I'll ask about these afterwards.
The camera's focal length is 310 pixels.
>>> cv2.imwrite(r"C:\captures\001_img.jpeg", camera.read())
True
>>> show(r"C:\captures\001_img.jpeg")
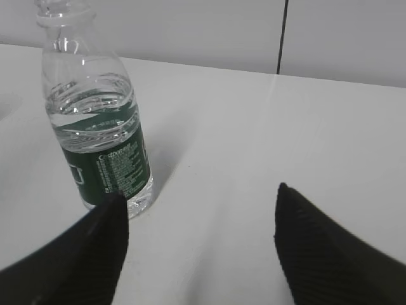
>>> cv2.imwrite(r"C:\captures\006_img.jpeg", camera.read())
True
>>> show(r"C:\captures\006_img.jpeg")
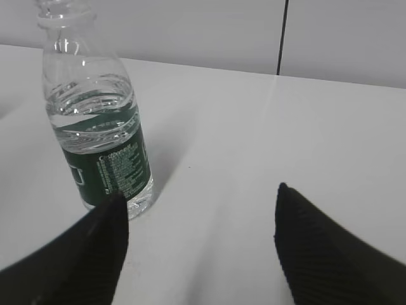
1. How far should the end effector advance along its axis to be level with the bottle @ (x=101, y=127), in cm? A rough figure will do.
9 cm
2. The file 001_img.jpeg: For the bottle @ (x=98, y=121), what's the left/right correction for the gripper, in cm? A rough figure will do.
left by 6 cm
